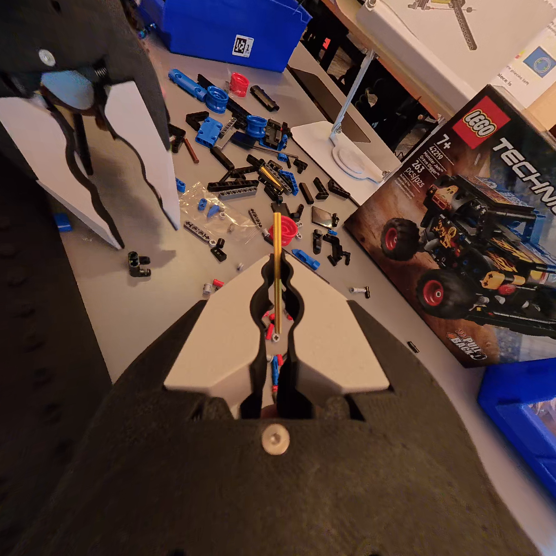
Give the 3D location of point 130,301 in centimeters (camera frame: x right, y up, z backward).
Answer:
(-11.8, -1.9, -18.6)

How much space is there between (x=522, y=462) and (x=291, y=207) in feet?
1.40

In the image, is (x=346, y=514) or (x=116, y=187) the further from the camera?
(x=116, y=187)

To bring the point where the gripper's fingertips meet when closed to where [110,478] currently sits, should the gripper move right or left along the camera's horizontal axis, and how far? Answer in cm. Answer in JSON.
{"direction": "left", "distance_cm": 3.2}

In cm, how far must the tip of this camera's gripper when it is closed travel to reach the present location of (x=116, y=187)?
18.9

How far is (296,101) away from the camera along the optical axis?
49.2cm

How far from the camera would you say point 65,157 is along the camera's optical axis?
145mm

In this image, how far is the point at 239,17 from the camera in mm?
384

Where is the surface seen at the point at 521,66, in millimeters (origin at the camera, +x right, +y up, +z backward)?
(295, 257, -283)

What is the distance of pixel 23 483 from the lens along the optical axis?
0.11m

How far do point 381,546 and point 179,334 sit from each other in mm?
69

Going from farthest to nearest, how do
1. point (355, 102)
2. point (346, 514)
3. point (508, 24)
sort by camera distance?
1. point (355, 102)
2. point (508, 24)
3. point (346, 514)

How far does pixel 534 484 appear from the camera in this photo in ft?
0.89

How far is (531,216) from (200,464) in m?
0.31

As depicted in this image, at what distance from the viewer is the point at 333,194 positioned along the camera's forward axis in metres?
0.39

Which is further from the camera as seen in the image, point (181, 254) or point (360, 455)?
point (181, 254)

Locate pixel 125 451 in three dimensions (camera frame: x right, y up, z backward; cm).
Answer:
(-3.3, -3.7, -5.1)

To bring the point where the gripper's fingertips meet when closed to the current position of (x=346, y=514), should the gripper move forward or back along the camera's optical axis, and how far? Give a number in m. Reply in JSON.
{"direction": "back", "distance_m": 0.113}

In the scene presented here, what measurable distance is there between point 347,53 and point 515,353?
224.0 centimetres

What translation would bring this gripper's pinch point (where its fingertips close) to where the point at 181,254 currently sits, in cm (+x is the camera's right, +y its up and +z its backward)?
(-9.3, 0.8, -7.1)

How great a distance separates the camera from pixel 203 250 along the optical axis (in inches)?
9.30

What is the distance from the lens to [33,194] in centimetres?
17.9

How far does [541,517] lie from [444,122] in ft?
1.60

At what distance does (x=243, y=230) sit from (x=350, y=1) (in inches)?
13.61

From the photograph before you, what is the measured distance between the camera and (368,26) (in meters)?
0.30

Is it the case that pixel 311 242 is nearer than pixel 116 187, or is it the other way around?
pixel 116 187

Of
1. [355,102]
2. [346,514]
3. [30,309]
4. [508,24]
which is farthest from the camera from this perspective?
[355,102]
